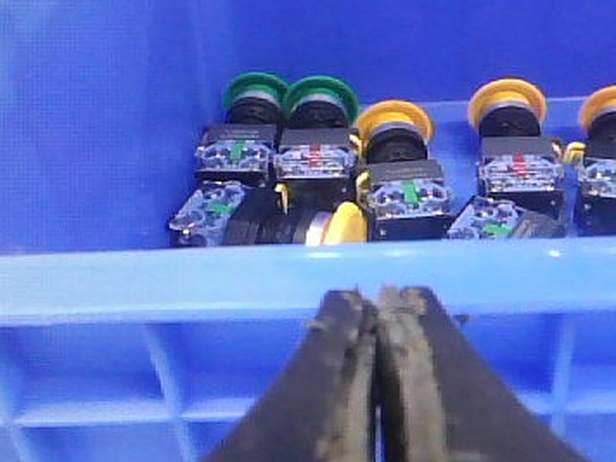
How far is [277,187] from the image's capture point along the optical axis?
0.37m

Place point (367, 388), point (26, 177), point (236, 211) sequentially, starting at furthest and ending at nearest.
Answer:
point (236, 211), point (26, 177), point (367, 388)

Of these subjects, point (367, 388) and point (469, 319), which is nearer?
point (367, 388)

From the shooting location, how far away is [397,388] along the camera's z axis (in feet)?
0.31

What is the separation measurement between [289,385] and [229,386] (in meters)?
0.06

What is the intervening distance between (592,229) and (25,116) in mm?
235

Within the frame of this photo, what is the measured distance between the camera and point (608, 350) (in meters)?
0.14

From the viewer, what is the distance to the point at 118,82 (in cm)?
31.5

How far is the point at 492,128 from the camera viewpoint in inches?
15.44

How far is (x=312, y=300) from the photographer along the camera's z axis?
0.428 feet

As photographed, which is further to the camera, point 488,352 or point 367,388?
point 488,352

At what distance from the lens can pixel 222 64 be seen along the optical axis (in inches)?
17.10

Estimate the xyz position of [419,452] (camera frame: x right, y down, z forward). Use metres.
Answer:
(0.010, 0.020, 0.078)

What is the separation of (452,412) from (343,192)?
296mm

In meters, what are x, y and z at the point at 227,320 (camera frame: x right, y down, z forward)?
(-0.013, 0.014, 0.140)

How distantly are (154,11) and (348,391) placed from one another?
298 mm

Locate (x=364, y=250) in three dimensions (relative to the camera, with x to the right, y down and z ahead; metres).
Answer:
(0.009, 0.003, 0.137)

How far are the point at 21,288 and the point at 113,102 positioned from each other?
0.596 ft

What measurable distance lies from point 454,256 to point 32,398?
0.08 metres

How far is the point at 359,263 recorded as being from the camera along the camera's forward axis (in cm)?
13.5

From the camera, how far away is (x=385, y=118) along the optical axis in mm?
399

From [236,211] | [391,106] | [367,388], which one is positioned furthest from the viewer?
[391,106]

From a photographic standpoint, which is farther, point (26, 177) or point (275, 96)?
point (275, 96)
